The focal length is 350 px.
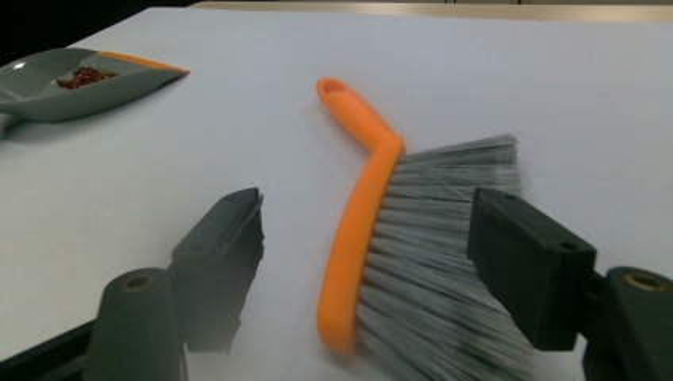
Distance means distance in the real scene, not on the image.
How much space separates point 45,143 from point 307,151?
0.784ft

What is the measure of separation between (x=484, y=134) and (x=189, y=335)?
198mm

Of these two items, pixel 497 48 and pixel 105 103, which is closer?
pixel 497 48

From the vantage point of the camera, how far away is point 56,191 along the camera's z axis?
238 millimetres

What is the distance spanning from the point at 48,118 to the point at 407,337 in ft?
1.22

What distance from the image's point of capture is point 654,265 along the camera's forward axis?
13.7 cm

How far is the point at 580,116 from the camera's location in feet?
0.69

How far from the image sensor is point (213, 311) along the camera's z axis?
69mm

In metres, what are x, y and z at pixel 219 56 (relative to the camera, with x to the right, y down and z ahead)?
(-0.125, -0.146, 0.372)

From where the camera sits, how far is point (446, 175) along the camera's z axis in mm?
186

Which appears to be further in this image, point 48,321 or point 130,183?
point 130,183

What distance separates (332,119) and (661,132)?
0.19m

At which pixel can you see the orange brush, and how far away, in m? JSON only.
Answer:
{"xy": [373, 197], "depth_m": 0.176}

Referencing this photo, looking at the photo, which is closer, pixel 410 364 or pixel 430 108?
pixel 410 364

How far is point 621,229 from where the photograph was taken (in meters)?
0.15

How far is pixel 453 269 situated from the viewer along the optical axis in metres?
0.14

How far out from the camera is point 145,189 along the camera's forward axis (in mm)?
224

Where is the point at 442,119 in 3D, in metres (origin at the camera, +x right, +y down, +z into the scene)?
(0.071, -0.047, 0.228)
